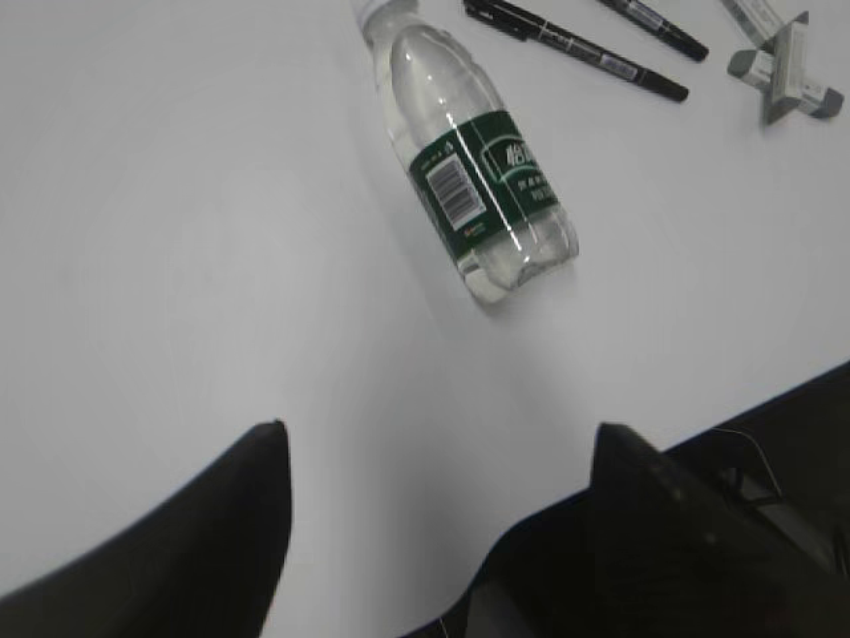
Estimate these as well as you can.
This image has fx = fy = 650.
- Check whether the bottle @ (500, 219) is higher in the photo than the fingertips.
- Yes.
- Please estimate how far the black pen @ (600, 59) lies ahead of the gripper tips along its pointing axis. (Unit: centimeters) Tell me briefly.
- The along-axis distance from the fingertips to the black pen @ (600, 59) works out to 29.2cm.
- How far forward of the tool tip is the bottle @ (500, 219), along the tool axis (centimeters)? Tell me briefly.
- Along the gripper's pointing direction, the bottle @ (500, 219) lies ahead of the fingertips by 19.5cm.
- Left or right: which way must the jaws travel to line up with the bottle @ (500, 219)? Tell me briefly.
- Aligning the TCP with the bottle @ (500, 219) requires a shift to the right.
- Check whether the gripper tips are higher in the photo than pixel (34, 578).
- Yes.
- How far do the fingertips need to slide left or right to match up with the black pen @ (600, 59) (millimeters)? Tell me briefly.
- Lining my fingers up with the black pen @ (600, 59) takes a sideways move of 93mm right.
